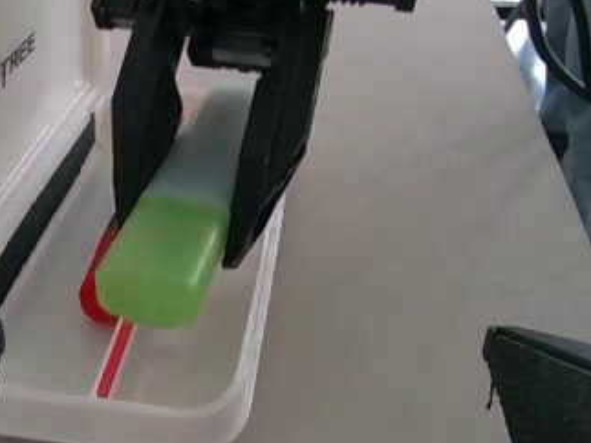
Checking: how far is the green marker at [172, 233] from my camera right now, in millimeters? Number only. 179
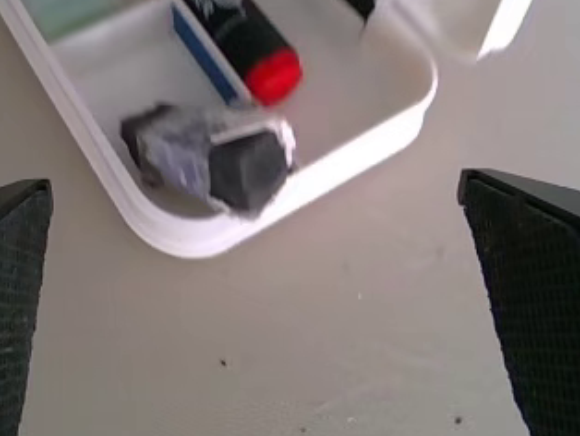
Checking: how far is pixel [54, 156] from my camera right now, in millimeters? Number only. 187
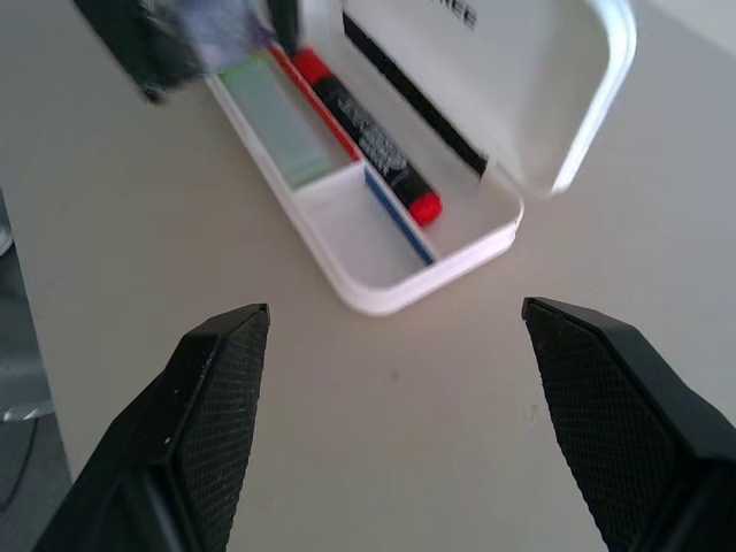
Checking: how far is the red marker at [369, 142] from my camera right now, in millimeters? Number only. 212
